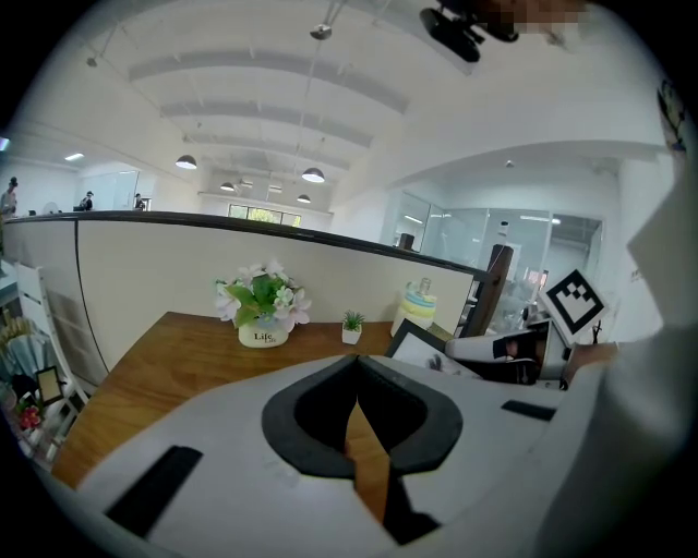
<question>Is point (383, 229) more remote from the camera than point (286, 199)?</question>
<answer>nope</answer>
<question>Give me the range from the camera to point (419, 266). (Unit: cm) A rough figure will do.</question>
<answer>62 centimeters</answer>
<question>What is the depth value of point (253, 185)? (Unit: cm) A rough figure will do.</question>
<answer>450 centimeters</answer>
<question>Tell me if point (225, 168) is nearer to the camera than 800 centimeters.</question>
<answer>yep</answer>
